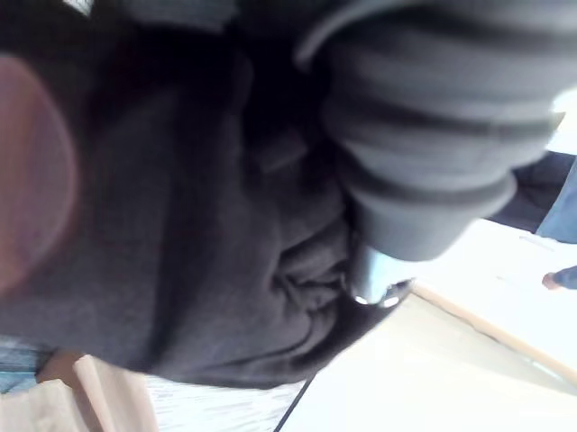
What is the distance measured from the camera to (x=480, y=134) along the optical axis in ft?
0.317

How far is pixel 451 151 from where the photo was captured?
93mm
